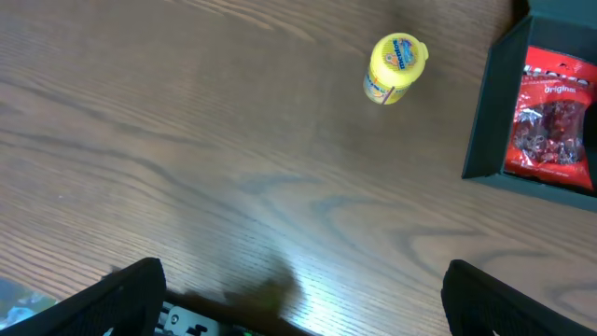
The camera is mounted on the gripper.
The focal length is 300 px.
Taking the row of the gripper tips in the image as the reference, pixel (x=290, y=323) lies below it.
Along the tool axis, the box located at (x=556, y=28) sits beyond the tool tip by 28.8 centimeters.
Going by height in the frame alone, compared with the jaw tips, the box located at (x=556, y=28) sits higher.
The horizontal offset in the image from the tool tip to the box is 27.6 centimeters to the right.
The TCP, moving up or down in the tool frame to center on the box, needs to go 6.5 centimeters up.
